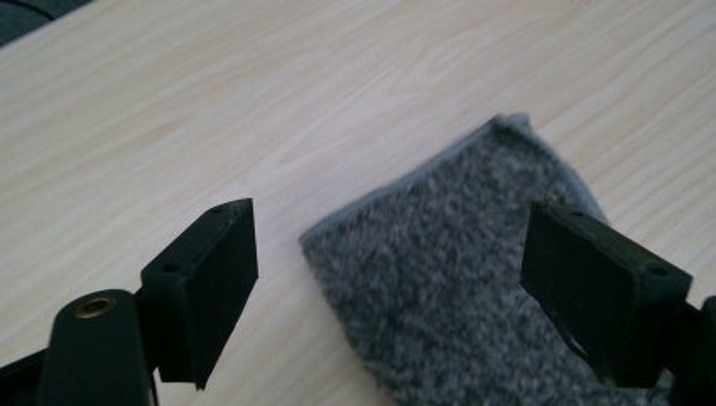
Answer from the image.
Q1. how much behind the cloth at (456,279) is the spot at pixel (135,31)
A1. approximately 0.057 m

Q2. how much behind the spot at pixel (407,308) is the spot at pixel (44,141)
A2. approximately 0.039 m

Q3. Which one is farther, camera-wise: the spot at pixel (166,36) or the spot at pixel (390,290)?
A3. the spot at pixel (166,36)

Q4. Checking: how far is the cloth at (456,279) from the spot at pixel (394,244)?
A4. approximately 0.034 m

Q5. What's the distance from my viewpoint to the spot at pixel (394,244)?
A5. approximately 0.181 m

Q6. Estimate depth: the spot at pixel (602,92).
A6. approximately 0.201 m

